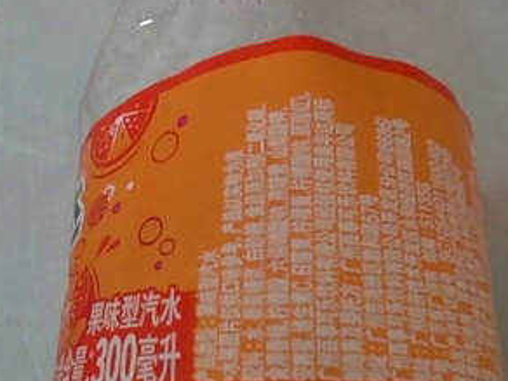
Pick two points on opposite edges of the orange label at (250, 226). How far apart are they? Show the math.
Actual size ≈ 5.1 cm
Opposite edges: (77, 225), (482, 228)
Size in pixels = √((482 − 77)² + (228 − 225)²) = 405 px
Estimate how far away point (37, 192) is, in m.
0.189
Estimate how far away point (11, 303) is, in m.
0.190
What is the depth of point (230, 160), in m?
0.075
